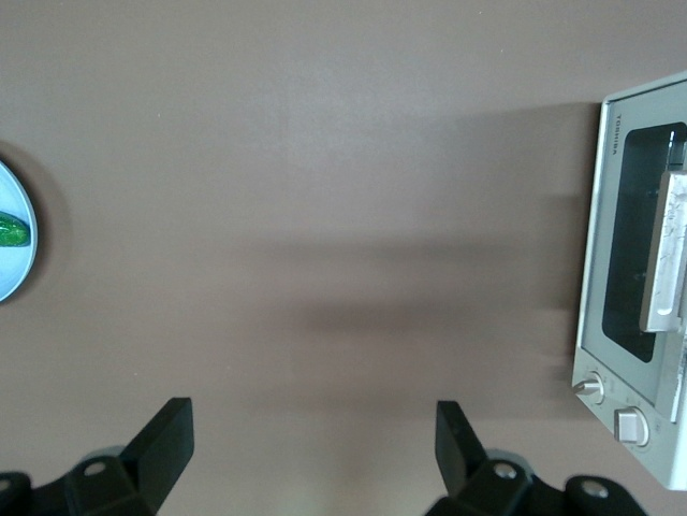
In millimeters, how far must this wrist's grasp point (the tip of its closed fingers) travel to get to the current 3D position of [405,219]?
393

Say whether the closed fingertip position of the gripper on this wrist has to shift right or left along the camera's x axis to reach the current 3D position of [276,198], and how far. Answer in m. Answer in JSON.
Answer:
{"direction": "left", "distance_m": 0.081}

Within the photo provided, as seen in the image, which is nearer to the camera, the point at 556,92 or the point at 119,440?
the point at 556,92

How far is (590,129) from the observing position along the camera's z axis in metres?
0.497

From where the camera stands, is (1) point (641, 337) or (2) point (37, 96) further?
(2) point (37, 96)

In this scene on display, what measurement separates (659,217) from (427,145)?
25.5 centimetres

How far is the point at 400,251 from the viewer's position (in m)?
0.533

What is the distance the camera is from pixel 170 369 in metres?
0.574

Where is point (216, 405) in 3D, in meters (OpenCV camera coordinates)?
(-0.187, 0.209, 0.584)

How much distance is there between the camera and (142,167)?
0.519 m

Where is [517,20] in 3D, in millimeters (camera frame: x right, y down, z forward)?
(197, -276, 476)

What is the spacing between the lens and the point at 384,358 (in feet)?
1.850

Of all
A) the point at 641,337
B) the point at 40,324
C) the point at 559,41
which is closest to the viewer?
the point at 641,337

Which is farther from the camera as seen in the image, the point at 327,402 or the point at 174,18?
the point at 327,402

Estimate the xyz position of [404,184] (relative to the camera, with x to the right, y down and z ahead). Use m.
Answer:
(0.070, -0.093, 0.516)

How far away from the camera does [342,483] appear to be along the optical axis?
0.606 m

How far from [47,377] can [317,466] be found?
40.4 centimetres

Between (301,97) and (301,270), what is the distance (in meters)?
0.214

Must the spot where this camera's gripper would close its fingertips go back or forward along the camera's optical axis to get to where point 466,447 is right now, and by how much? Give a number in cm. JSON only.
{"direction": "back", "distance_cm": 4.7}

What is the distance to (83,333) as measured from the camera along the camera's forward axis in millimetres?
566

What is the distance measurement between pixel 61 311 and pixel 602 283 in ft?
2.282

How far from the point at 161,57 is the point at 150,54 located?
1.3 cm

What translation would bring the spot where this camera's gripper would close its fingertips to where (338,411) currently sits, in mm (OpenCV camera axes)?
(-4, 161, 427)

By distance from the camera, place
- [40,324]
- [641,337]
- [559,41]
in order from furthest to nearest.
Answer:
1. [40,324]
2. [559,41]
3. [641,337]

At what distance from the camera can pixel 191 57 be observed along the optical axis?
0.491 m

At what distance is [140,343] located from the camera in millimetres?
567

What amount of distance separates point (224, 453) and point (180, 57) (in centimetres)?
53.6
